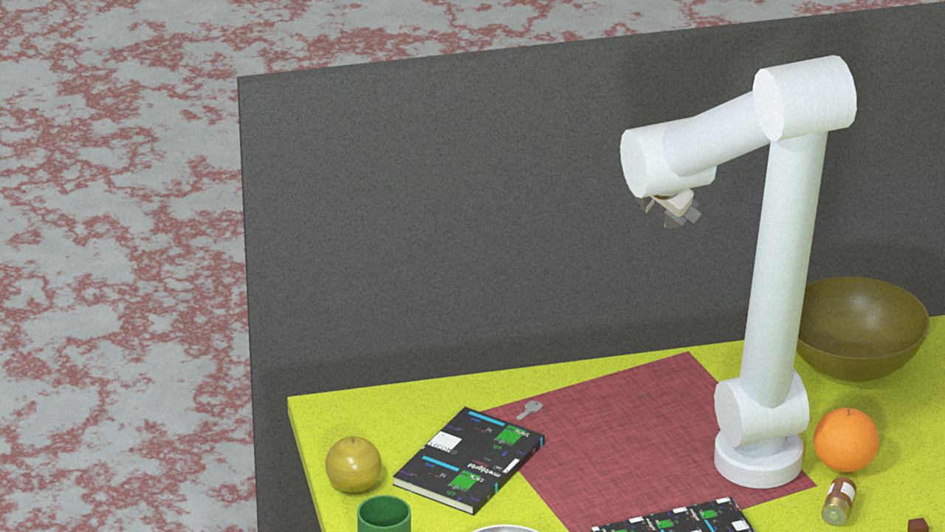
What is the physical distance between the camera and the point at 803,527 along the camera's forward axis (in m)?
4.014

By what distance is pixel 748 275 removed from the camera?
464.5 centimetres

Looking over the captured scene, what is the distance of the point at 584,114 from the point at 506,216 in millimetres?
188

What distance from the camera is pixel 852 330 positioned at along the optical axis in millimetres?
4356

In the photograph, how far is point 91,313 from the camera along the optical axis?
6.013m

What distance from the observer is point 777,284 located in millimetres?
3898

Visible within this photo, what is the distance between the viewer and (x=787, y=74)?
12.200ft

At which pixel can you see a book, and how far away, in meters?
(469,460), 4.105 meters

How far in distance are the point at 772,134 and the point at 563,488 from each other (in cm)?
59.8

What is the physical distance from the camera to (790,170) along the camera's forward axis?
3.786m

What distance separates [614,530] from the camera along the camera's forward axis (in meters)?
3.979

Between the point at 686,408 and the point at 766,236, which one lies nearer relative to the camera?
the point at 766,236

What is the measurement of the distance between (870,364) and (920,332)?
0.402ft

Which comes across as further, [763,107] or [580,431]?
[580,431]

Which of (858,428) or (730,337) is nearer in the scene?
(858,428)

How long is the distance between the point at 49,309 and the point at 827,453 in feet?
7.616

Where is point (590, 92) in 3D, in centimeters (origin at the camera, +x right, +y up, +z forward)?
(16.3, 23.9, 441.6)

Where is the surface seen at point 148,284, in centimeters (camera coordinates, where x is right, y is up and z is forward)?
(-61.6, -3.6, 609.4)

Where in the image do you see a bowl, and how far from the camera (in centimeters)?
[859, 327], 435.6 centimeters
